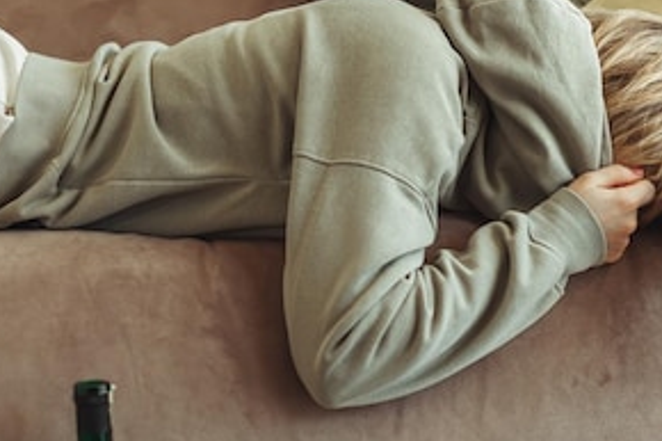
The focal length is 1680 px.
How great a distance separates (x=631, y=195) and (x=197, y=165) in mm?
429

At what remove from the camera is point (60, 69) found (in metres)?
1.77

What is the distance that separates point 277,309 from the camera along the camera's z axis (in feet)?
5.21

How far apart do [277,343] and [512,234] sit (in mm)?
244

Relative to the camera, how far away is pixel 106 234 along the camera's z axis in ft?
5.55

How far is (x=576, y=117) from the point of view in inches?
63.9

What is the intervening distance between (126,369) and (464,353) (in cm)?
31

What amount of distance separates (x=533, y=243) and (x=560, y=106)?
149 millimetres

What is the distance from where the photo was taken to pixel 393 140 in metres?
1.55

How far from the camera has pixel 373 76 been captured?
159 centimetres

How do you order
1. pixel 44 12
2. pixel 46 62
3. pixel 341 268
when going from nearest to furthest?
pixel 341 268 < pixel 46 62 < pixel 44 12

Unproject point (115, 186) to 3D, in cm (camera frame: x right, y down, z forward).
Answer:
(-21, -3, 169)

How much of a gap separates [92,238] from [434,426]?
0.38 meters

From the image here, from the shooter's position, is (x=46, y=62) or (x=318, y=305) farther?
(x=46, y=62)

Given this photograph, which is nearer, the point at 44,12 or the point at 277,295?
the point at 277,295

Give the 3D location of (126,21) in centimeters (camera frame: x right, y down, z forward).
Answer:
(-27, -26, 224)

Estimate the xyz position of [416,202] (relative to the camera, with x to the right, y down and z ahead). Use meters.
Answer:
(0.08, -0.02, 1.55)

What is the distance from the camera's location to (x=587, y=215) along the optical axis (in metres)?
1.57

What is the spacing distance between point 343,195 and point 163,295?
196mm

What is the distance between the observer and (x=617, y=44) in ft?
5.57

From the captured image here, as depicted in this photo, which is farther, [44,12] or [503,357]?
[44,12]

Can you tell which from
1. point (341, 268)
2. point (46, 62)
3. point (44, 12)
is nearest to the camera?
point (341, 268)

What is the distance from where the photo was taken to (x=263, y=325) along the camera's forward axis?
158 centimetres
